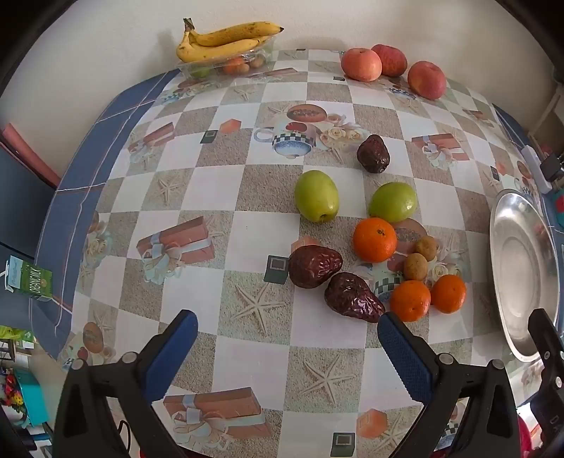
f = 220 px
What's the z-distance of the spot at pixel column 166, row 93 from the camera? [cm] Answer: ~31.1 centimetres.
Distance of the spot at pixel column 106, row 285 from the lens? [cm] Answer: ~19.4 centimetres.
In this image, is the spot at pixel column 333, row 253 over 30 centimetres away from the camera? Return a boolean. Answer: False
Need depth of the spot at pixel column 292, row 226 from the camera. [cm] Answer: ~20.0 centimetres.
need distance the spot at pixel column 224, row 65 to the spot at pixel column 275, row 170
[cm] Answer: ~27.4 centimetres.
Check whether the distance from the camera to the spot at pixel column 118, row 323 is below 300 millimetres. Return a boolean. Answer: True
